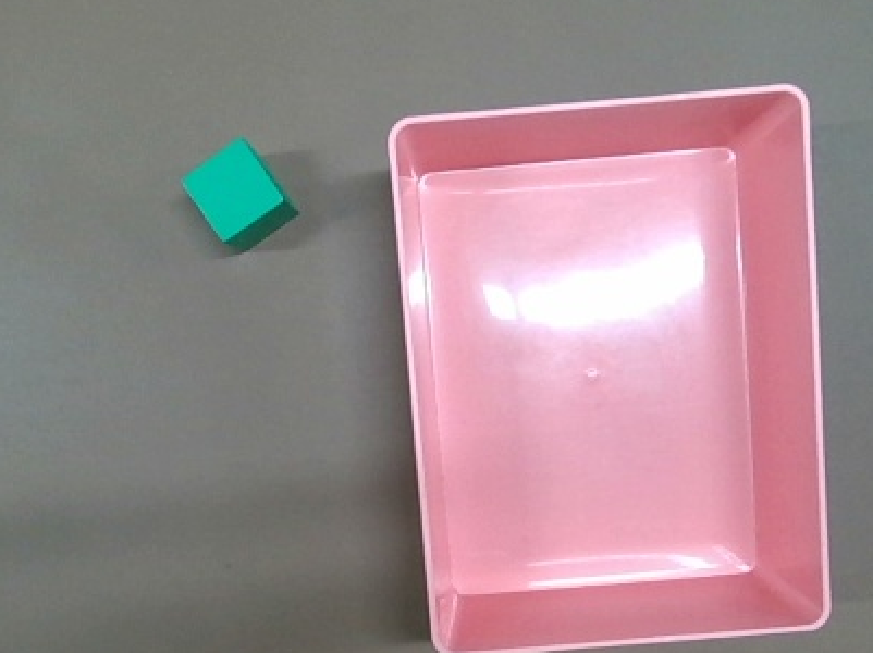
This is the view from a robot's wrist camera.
Compared with the pink tray at (610, 257), which side is the green cube at (234, 186) on in the image, left or right?
left
is the green cube at (234, 186) too wide for a gripper opening of 30 millimeters? (Y/N)
Y
